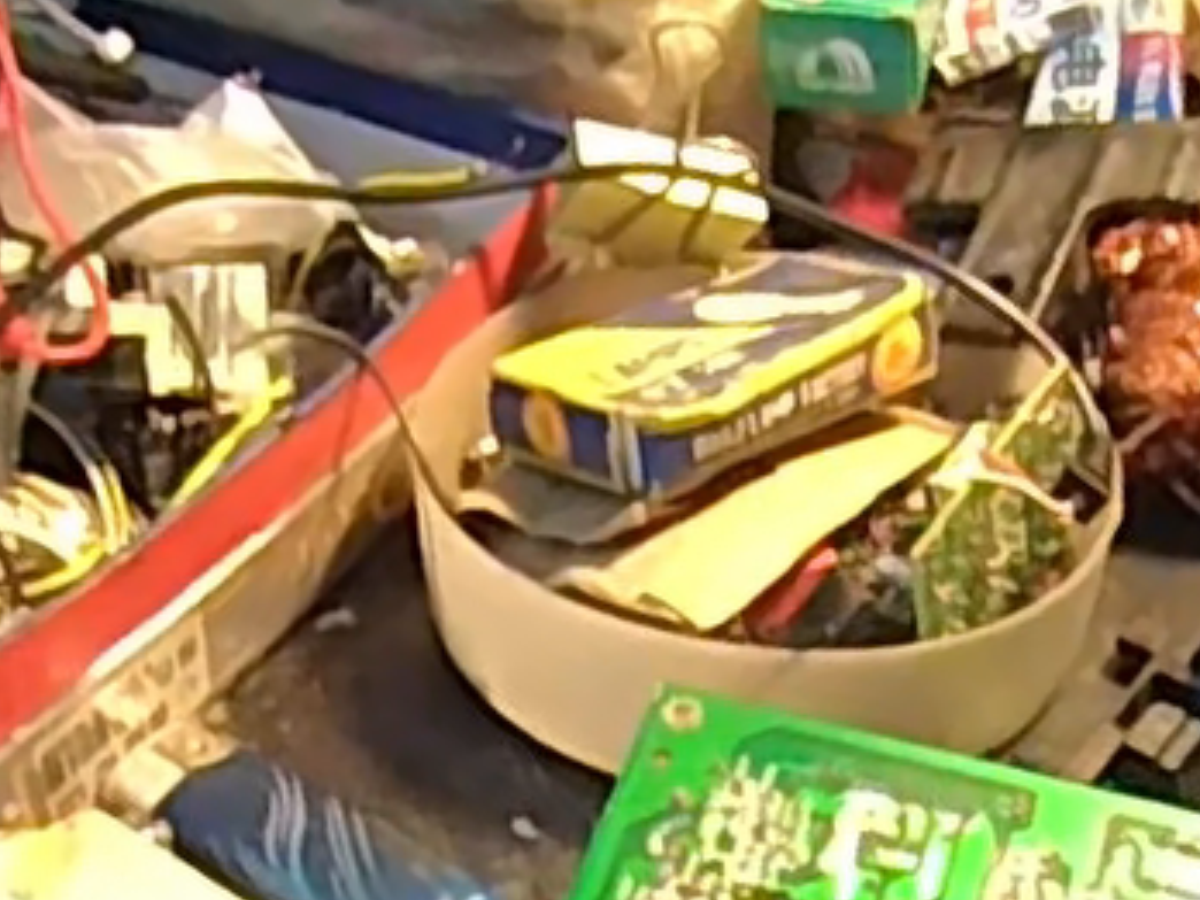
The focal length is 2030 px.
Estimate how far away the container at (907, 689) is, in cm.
39.9
